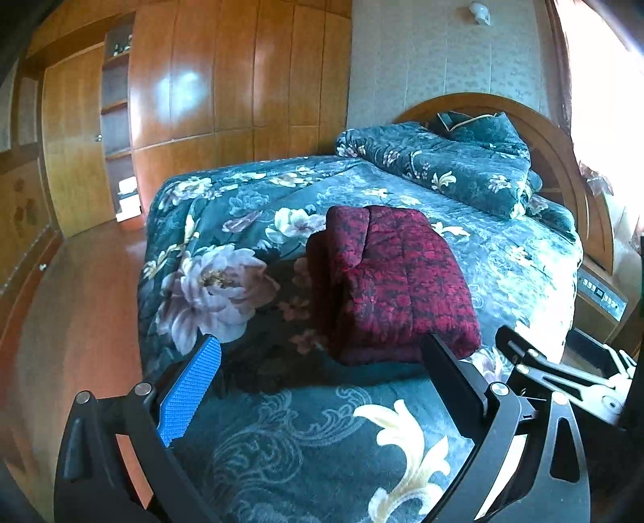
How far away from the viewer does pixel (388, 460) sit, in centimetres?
roughly 16.3cm
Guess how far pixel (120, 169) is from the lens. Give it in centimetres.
roughly 148.2cm
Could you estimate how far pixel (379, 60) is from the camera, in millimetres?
roughly 1720mm
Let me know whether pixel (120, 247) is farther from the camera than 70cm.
yes
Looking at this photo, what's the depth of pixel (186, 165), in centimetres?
roughly 172.1cm
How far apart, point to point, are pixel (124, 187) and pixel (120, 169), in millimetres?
roughly 180mm
